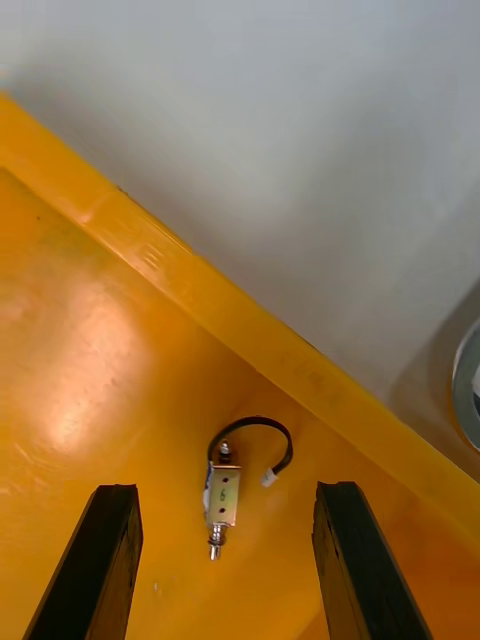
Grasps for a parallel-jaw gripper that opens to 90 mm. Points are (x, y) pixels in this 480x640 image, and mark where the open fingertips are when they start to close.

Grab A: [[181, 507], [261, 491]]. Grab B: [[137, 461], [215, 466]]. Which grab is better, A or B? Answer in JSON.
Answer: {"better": "A", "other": "finger_hits_object"}

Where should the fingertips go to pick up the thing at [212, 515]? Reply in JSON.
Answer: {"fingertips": [[180, 501], [256, 501]]}

